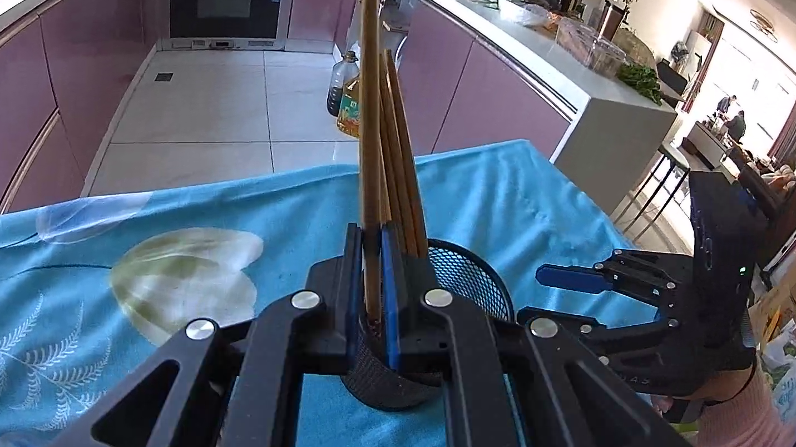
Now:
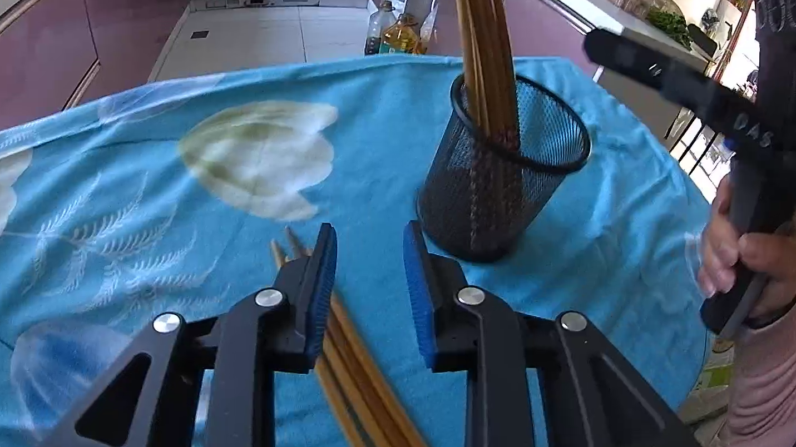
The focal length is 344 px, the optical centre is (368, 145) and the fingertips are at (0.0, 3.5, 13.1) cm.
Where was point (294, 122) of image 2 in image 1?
[219, 254]
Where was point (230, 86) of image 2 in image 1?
[157, 210]
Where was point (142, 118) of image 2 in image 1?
[75, 240]
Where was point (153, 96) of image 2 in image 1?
[86, 213]
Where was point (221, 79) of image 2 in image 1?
[150, 198]
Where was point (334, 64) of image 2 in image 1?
[265, 180]
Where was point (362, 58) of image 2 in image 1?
[296, 168]
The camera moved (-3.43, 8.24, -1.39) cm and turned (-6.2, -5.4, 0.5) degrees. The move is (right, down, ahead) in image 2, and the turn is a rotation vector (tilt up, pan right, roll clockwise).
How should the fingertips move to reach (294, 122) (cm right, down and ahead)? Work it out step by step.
Same point in image 1: (219, 254)
Lens distortion: too large to triangulate
Estimated depth ≈ 28.4 cm
Right of the camera = (x - centre x) * depth / focal length = (294 - 368) * 28.4 / 344 = -6.1 cm
Down from the camera = (y - centre y) * depth / focal length = (122 - 145) * 28.4 / 344 = -1.9 cm
Offset = (right, down, depth) - fingertips = (-6.1, -1.9, 28.4) - (0.0, 3.5, 13.1) = (-6.1, -5.4, 15.3) cm
Between the fingers? no
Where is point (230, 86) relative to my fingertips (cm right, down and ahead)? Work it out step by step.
Same point in image 1: (157, 210)
Lens distortion: too large to triangulate
Estimated depth ≈ 28.8 cm
Right of the camera ≈ -12.5 cm
Down from the camera ≈ -5.4 cm
Offset = (right, down, depth) - fingertips = (-12.5, -5.4, 28.8) - (0.0, 3.5, 13.1) = (-12.5, -8.9, 15.7) cm
Between the fingers? no
